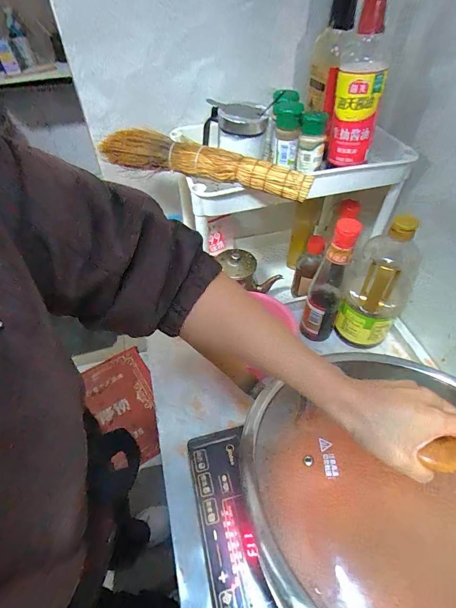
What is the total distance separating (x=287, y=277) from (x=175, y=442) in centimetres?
44.3

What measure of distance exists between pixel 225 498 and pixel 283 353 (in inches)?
9.79

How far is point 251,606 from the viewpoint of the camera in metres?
0.356

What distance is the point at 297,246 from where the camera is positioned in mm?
703

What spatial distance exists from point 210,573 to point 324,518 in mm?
150

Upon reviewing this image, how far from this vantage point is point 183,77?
1.594 ft

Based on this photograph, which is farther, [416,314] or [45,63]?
[45,63]

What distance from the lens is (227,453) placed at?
0.455 m

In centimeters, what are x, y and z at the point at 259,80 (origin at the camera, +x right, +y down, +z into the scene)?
(6.0, -42.7, 61.8)

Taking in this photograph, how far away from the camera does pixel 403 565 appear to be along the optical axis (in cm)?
35.9

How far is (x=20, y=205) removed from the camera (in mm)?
190

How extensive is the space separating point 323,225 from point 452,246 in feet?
1.077

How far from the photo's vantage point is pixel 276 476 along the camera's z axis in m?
0.424

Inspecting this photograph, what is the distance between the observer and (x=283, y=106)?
462mm

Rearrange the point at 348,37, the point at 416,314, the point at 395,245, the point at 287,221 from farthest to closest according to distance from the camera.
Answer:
1. the point at 287,221
2. the point at 416,314
3. the point at 395,245
4. the point at 348,37

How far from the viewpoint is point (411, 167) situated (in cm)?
49.6

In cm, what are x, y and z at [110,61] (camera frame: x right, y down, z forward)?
(-17.1, -35.2, 47.0)

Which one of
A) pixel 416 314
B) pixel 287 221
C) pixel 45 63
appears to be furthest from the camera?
pixel 45 63

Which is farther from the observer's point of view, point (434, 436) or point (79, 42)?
point (79, 42)

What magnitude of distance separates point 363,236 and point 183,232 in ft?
1.396

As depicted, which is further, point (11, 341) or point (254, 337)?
point (254, 337)

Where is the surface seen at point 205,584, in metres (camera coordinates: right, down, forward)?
(-0.029, 0.364, 0.421)

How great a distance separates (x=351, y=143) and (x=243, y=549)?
55.4 centimetres
